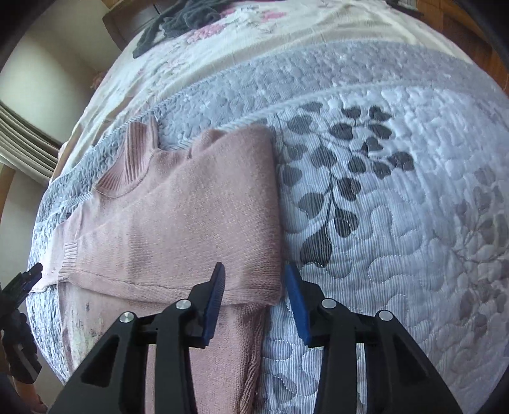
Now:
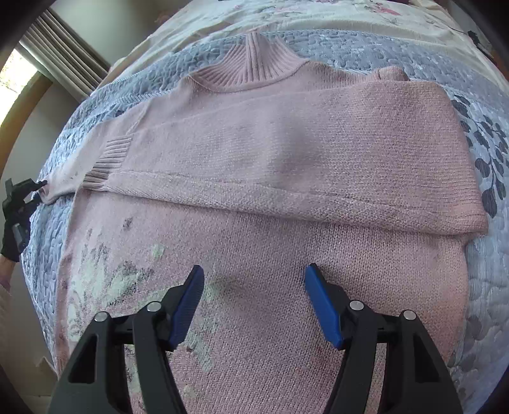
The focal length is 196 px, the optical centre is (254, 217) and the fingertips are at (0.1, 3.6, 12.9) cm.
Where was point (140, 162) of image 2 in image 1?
[84, 264]
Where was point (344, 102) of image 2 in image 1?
[162, 200]
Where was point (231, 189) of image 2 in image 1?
[116, 285]
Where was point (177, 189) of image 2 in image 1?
[101, 285]
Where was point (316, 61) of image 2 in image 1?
[159, 150]
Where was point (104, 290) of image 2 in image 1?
[86, 346]
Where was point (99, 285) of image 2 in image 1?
[84, 344]
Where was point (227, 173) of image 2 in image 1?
[115, 274]
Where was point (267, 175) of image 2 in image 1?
[127, 275]
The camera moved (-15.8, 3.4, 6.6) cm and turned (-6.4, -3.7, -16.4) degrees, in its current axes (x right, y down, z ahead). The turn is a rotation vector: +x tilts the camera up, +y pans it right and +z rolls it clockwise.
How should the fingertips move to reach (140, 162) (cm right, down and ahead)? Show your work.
Same point in image 1: (84, 264)
Lens distortion: too large to triangulate
Depth by eye ≈ 19.8 cm
Right of the camera ≈ -13.7 cm
Down from the camera ≈ -6.5 cm
Offset = (right, down, depth) - fingertips = (-13.7, -6.5, 19.8) - (0.1, 3.6, 12.9) = (-13.8, -10.1, 6.9) cm
Between the fingers? no
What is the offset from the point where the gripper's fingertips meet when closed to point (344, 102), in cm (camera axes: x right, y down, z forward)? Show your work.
Same point in image 1: (162, 200)
Lens distortion: too large to triangulate
Depth by eye ≈ 13.9 cm
Right of the camera ≈ 8.0 cm
Down from the camera ≈ -10.3 cm
Offset = (right, down, depth) - fingertips = (8.0, -10.3, 13.9) - (0.1, 3.6, 12.9) = (7.9, -13.9, 1.0) cm
Between the fingers? no
